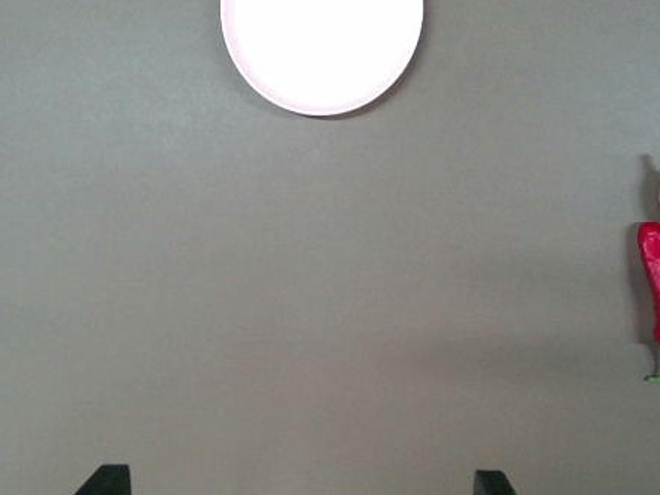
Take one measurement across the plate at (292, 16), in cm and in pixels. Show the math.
Real span ≈ 19.7 cm
Edges: (221, 16), (422, 16)
Span in the image = 422 − 221 = 201 px
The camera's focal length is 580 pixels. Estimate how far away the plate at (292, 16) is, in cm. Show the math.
Distance from the camera = focal length × real span / span in the image = 580 × 19.7 / 201 = 56.8 cm
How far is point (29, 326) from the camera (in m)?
0.674
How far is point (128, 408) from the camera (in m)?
0.686
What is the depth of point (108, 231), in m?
0.645
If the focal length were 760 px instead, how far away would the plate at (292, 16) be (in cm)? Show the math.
Distance from the camera = focal length × real span / span in the image = 760 × 19.7 / 201 = 74.5 cm
